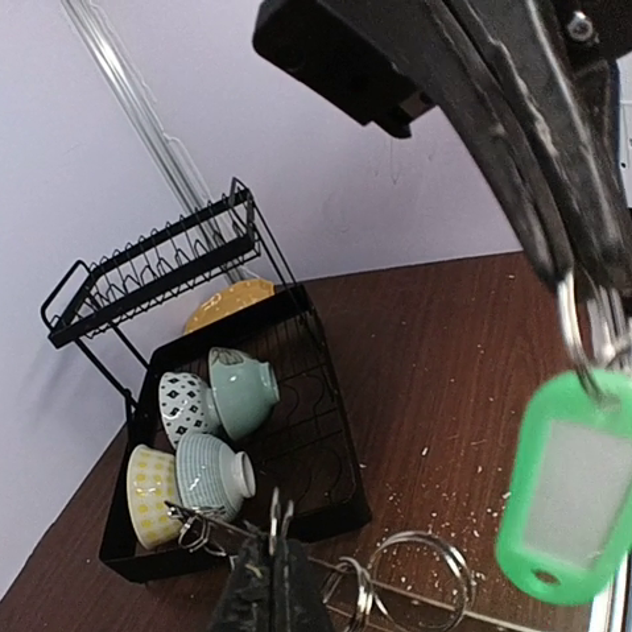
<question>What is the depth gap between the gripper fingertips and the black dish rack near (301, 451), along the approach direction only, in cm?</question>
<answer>33.3 cm</answer>
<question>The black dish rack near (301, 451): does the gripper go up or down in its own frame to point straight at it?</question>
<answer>down</answer>
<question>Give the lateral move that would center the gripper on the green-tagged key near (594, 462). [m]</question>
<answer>right by 0.041 m</answer>
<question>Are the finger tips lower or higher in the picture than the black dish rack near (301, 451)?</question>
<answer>lower</answer>
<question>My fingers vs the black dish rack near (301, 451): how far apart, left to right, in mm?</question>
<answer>right by 32 mm</answer>
